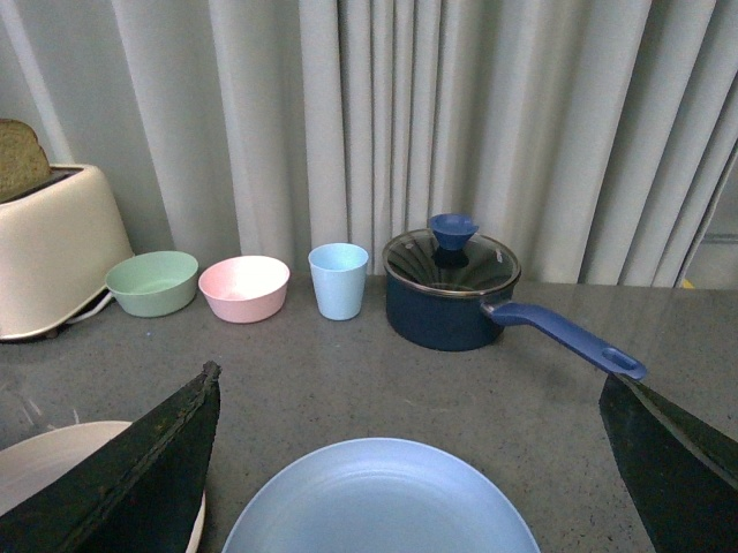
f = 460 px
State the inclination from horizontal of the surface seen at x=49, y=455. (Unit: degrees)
35 deg
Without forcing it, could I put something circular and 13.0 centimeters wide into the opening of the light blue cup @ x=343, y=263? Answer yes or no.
no
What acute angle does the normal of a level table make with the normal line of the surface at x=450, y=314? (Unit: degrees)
85 deg
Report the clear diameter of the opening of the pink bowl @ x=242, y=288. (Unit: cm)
10.7 centimeters
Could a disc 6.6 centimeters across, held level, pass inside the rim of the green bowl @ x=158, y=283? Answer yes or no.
yes
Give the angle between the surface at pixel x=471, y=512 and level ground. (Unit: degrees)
27 deg
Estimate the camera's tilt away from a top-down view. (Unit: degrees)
61 deg
